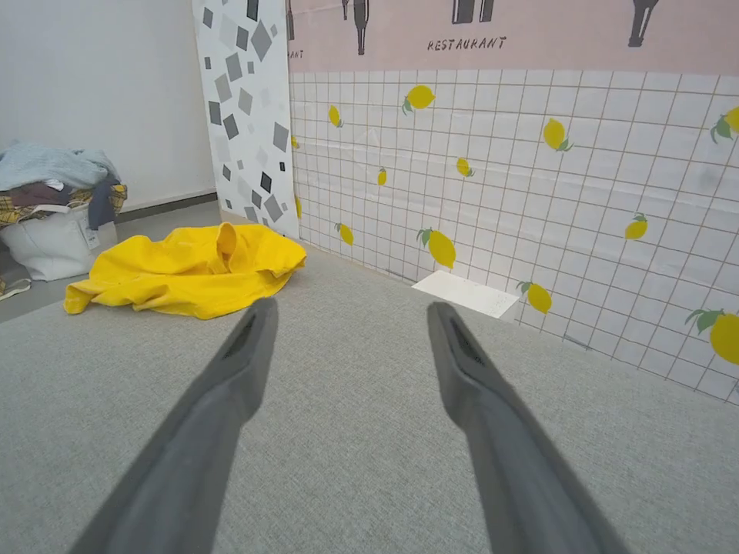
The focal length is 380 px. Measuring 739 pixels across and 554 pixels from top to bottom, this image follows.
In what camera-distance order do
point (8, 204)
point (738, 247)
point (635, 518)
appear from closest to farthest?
point (635, 518), point (738, 247), point (8, 204)

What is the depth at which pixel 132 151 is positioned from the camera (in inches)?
62.98

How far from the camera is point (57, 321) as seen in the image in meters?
0.391

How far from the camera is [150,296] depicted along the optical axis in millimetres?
383

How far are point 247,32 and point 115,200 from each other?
2.366 ft

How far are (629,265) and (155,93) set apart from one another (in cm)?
183.7

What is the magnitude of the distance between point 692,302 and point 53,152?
1.683 meters

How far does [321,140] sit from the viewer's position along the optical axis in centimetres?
111.7

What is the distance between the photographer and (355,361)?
334mm

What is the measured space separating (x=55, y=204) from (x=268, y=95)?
75.0 centimetres

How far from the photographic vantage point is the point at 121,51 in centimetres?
142.8

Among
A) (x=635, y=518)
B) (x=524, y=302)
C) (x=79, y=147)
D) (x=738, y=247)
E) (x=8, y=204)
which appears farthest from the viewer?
(x=79, y=147)

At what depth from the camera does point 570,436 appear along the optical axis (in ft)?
0.894

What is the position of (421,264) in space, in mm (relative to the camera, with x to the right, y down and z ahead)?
(140, -34, 1046)

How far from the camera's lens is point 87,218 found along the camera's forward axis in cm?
117.5

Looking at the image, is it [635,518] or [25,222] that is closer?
[635,518]

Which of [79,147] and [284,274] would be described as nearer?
[284,274]

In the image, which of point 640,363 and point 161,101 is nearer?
point 640,363

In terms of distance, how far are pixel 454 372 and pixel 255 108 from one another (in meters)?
1.363

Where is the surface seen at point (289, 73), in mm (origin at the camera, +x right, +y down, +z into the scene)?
(-239, -607, 1103)

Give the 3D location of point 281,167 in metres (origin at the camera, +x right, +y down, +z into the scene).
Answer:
(-0.300, -0.373, 1.267)

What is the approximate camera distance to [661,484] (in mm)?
242

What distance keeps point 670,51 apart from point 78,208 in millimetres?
1528
